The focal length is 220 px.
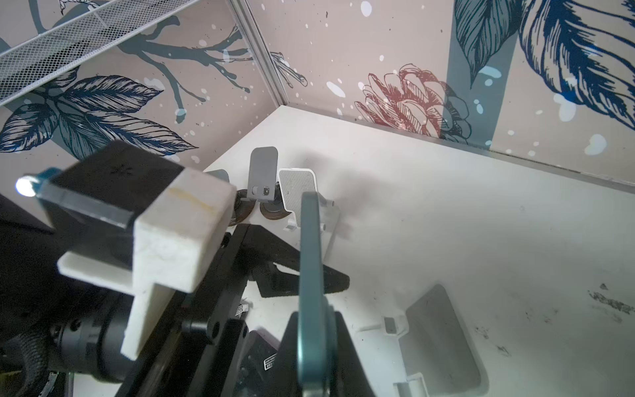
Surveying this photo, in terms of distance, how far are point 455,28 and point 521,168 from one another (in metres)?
0.220

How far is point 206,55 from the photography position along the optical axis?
624 mm

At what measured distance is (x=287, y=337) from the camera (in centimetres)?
7.6

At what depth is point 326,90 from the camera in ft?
2.038

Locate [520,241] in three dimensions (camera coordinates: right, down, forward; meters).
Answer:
(0.257, 0.052, 0.278)

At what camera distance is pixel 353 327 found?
283 mm

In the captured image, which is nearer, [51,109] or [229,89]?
[51,109]

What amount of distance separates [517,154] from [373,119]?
29.1 centimetres

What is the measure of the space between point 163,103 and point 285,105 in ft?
1.225

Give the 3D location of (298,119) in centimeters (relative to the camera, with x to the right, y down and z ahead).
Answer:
(-5.1, -21.1, 65.9)

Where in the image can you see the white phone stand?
(440, 343)

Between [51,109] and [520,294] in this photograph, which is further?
[51,109]

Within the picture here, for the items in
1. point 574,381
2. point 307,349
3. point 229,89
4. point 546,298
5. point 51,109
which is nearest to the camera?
point 307,349

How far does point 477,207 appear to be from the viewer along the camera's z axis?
32.3cm

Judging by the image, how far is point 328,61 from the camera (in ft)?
1.792

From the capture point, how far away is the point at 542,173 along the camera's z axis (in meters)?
0.320

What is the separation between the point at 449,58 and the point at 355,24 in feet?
0.631

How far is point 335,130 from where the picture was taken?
0.561 metres
